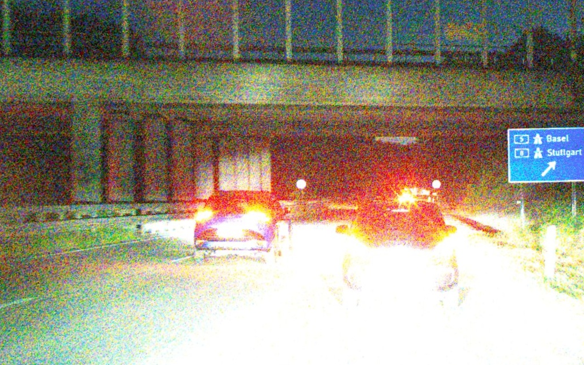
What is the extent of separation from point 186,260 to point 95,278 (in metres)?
5.00

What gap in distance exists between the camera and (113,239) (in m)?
30.3

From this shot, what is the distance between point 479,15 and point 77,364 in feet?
102

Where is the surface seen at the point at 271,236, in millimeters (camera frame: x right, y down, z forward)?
(-435, 1135, 20565)

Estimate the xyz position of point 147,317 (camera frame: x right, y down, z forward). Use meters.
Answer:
(-1.78, 1.60, 11.68)

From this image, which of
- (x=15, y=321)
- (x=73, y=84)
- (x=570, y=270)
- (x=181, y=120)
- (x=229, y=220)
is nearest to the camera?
(x=15, y=321)

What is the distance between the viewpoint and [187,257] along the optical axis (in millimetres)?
23133

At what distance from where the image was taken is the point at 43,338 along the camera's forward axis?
10094 mm

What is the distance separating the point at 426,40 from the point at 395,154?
1009 inches

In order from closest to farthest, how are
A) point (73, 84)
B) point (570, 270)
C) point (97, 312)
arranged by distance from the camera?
point (97, 312)
point (570, 270)
point (73, 84)

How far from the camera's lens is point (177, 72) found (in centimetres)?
3423

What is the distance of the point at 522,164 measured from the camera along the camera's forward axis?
30.9 meters

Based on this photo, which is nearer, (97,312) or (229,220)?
(97,312)

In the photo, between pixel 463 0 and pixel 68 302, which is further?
pixel 463 0

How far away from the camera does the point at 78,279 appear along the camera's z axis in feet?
56.0

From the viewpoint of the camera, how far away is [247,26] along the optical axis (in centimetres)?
3528

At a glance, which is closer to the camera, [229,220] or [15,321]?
[15,321]

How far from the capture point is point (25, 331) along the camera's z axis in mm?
10515

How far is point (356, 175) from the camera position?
11.7 meters

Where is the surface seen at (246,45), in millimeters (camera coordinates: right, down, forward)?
(-1766, -5163, 37114)

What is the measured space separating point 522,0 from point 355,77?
7.98m

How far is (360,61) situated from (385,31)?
2.09 metres

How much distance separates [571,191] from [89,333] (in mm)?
28693
